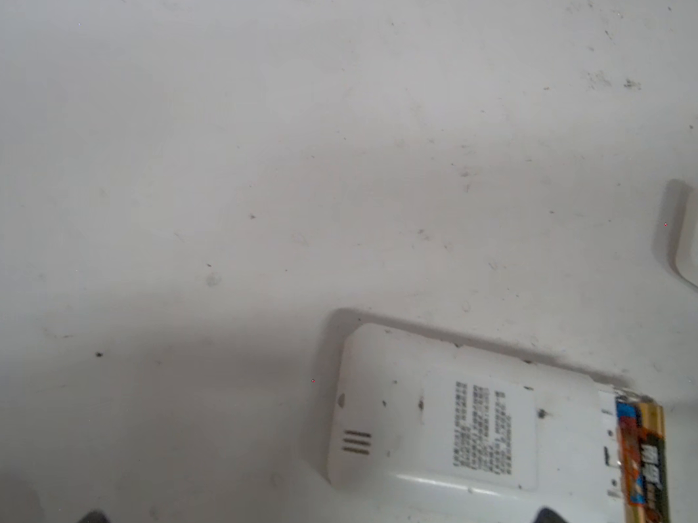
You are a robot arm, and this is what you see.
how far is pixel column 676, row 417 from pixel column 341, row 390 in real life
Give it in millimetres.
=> 145 mm
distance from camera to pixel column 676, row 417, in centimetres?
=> 19.1 cm
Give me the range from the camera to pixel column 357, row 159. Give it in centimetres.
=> 19.8 cm
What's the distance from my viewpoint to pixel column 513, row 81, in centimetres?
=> 24.2 cm
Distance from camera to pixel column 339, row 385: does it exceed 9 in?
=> no
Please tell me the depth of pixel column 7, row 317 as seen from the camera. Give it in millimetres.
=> 139 mm
